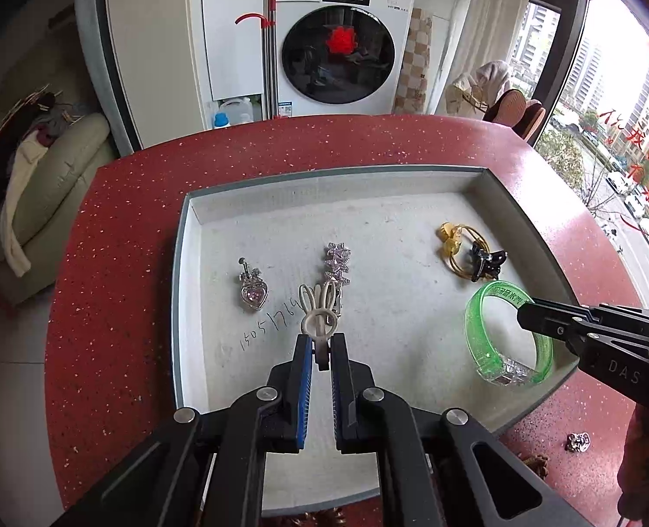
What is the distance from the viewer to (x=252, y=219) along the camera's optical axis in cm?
21.1

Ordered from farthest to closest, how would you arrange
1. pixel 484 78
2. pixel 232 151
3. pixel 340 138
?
1. pixel 484 78
2. pixel 340 138
3. pixel 232 151

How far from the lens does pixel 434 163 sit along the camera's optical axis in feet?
0.949

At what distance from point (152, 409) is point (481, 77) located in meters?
1.226

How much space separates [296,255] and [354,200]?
0.078 meters

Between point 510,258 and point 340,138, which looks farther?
point 340,138

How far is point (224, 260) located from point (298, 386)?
0.132 meters

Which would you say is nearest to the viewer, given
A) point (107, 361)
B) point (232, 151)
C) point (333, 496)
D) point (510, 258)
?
point (333, 496)

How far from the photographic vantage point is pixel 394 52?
0.897m

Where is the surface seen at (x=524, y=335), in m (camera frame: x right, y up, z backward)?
(0.162, -0.056, -0.167)

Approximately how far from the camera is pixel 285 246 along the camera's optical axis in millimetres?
197

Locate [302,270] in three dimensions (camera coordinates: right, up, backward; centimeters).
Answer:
(-1.5, -0.5, -18.6)

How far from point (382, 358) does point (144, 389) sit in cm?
15.8

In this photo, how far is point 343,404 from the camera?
75 millimetres

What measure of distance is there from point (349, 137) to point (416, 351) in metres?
0.261

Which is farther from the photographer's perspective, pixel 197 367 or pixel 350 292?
pixel 350 292

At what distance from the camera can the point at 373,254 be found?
198 millimetres

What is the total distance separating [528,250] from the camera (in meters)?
0.201

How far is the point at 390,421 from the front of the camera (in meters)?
0.064

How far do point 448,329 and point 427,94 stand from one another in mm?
1463

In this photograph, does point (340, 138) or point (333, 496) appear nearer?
point (333, 496)

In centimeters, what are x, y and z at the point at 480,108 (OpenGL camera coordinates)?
(59.5, 59.9, -77.3)

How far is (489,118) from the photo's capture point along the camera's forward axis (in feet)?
2.412
